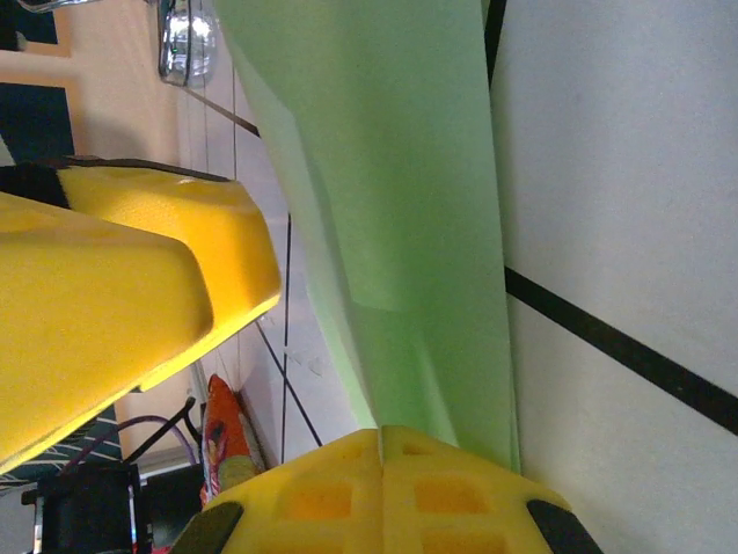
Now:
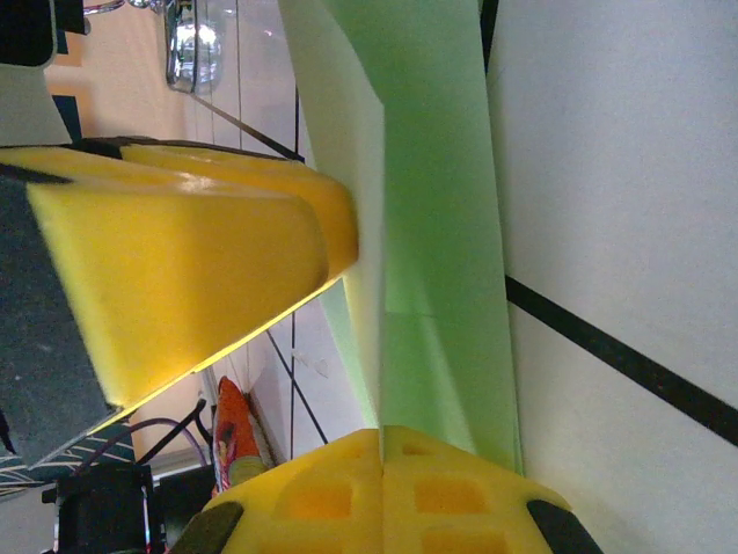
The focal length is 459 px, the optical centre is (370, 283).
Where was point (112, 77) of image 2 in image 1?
[103, 69]
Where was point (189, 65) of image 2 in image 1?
[182, 58]
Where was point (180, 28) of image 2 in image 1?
[173, 20]
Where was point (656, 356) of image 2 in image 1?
[670, 354]
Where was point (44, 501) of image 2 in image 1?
[24, 502]
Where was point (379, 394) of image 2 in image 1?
[375, 393]
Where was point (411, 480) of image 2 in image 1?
on the gripper
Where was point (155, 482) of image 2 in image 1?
[143, 481]
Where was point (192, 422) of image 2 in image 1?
[181, 420]
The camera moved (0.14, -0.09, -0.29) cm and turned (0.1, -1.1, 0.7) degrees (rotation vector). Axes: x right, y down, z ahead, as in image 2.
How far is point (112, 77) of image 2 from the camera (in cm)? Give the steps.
Same point in image 1: (103, 69)
Lens distortion: small
Without the rotation = (103, 69) rotated by (-0.1, 1.1, -0.7) degrees = (112, 75)
Shift in y = 75 − 77 = -2 px, too small to triangulate
Depth by eye ≈ 52.6 cm
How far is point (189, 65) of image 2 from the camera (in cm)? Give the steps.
Same point in image 1: (182, 58)
Lens distortion: small
Without the rotation = (182, 58) rotated by (-0.1, 1.1, -0.7) degrees = (190, 63)
Shift in y = 63 − 65 = -2 px, too small to triangulate
Depth by eye ≈ 37.5 cm
